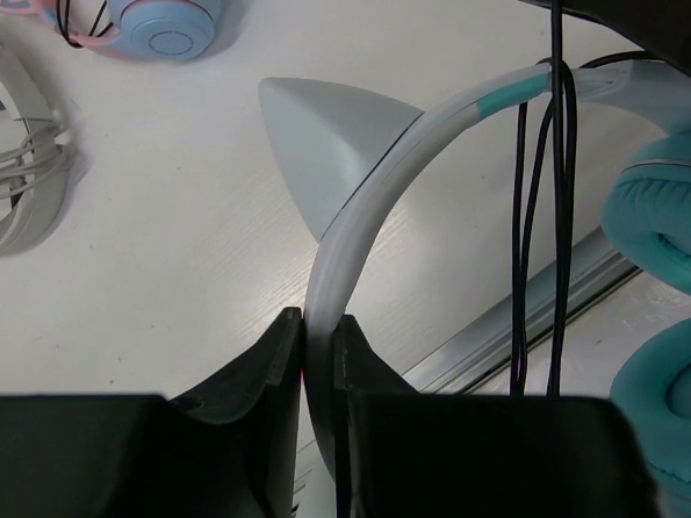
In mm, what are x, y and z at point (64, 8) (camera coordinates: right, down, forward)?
(-246, -219, 396)

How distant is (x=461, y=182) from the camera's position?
1.166 ft

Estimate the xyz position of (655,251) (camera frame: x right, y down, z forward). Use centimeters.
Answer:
(10.9, -0.3, 16.0)

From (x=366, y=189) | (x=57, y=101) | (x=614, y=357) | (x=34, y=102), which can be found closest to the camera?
(x=366, y=189)

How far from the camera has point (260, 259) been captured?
394mm

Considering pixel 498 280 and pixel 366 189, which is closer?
pixel 366 189

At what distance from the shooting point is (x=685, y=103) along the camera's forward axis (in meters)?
0.132

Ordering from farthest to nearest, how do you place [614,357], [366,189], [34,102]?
1. [34,102]
2. [614,357]
3. [366,189]

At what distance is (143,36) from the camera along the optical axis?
0.338 m

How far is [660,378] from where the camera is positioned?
175 mm

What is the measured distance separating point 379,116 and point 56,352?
454mm

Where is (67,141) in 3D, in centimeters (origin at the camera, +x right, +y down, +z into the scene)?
(-26.2, -11.1, 42.5)

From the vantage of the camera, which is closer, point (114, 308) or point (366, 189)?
point (366, 189)

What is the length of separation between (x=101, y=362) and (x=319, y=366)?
39.2 centimetres

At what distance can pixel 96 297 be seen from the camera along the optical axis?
16.97 inches

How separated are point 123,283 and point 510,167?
35.4 centimetres

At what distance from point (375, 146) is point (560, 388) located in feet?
0.977

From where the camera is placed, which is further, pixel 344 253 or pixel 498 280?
pixel 498 280

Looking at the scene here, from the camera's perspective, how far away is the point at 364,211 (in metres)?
0.123

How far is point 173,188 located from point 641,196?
360 mm

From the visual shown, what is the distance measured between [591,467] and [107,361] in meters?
0.480

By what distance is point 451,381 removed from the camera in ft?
1.205

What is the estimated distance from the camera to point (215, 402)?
0.245 feet
